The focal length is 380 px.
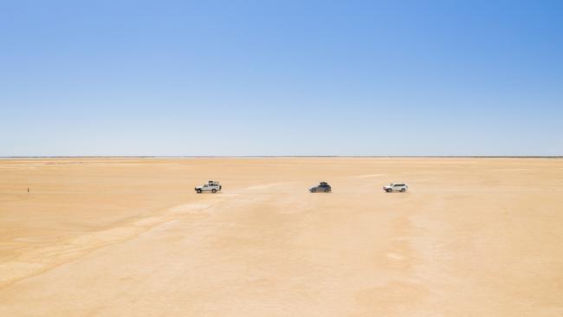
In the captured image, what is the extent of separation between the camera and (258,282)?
1546 cm

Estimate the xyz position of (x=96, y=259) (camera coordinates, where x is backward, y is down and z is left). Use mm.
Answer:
(-18594, 4885, 8952)

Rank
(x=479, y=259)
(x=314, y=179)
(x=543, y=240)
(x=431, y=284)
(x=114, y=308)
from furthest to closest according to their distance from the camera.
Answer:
(x=314, y=179), (x=543, y=240), (x=479, y=259), (x=431, y=284), (x=114, y=308)

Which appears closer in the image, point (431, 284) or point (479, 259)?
point (431, 284)

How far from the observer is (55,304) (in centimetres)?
1307

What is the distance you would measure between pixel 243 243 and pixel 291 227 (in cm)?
548

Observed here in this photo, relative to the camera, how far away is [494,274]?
16.4 m

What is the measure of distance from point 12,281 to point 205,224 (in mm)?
13257

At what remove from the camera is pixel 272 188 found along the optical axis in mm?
53906

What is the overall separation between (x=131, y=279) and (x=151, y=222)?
13687 mm

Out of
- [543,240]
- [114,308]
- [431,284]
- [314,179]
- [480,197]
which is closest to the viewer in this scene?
[114,308]

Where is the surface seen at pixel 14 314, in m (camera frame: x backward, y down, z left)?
(-12.21, 4.97, 8.49)

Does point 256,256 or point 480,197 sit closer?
point 256,256

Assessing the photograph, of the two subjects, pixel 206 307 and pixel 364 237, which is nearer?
pixel 206 307

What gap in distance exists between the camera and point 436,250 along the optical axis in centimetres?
2016

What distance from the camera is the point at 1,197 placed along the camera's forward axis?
44.9 meters

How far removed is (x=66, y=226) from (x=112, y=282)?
14.6 m

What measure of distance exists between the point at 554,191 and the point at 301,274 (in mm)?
46451

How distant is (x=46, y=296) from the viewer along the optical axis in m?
13.8

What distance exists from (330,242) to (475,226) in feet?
37.4

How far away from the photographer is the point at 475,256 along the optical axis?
62.5 ft

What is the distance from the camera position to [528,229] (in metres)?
25.7

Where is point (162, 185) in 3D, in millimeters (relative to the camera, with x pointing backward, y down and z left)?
(-59062, 4195, 18313)
